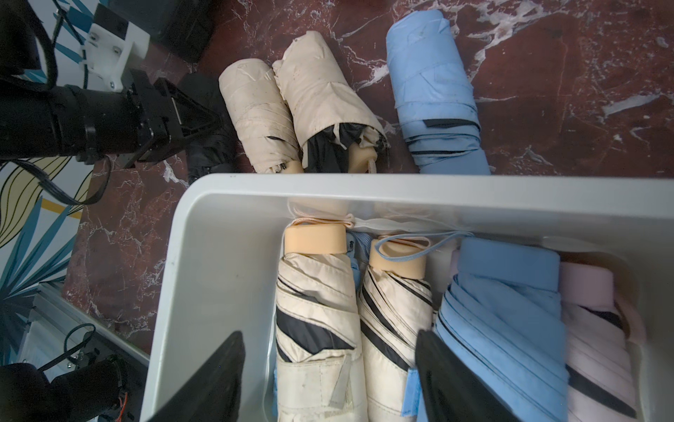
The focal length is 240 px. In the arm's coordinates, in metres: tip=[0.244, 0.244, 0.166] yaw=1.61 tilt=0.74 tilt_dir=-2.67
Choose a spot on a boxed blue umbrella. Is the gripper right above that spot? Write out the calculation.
Boxed blue umbrella: at (503, 310)
Going straight down, the gripper lands at: (379, 300)
Gap right in the picture ≈ 0.079 m
Gap up in the picture ≈ 0.004 m
Picture right, in the arm's axes = (cos(yaw), sin(yaw)) = (cos(1.61), sin(1.61)) = (-0.039, 0.999)
Picture up, in the arm's axes = (-sin(yaw), cos(yaw)) = (-0.999, -0.039)
Move = gap right · picture right + gap up · picture up = 0.079 · (-0.039, 0.999) + 0.004 · (-0.999, -0.039) = (-0.007, 0.079) m
Goal = tip + move = (0.244, 0.244) + (-0.007, 0.079) = (0.237, 0.323) m
Distance to move = √((-0.007)² + 0.079²) = 0.079 m
Lined up (within 0.02 m)? 0.079 ≥ 0.02, so no
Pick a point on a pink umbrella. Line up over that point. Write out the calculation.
Pink umbrella: at (590, 329)
Going straight down, the gripper lands at: (379, 300)
Gap right in the picture ≈ 0.125 m
Gap up in the picture ≈ -0.005 m
Picture right, in the arm's axes = (cos(yaw), sin(yaw)) = (cos(1.61), sin(1.61)) = (-0.039, 0.999)
Picture up, in the arm's axes = (-sin(yaw), cos(yaw)) = (-0.999, -0.039)
Move = gap right · picture right + gap up · picture up = 0.125 · (-0.039, 0.999) + (-0.005) · (-0.999, -0.039) = (0.000, 0.125) m
Goal = tip + move = (0.244, 0.244) + (0.000, 0.125) = (0.244, 0.369) m
Distance to move = √(0.000² + 0.125²) = 0.125 m
Already lined up (within 0.02 m)? 0.125 ≥ 0.02, so no
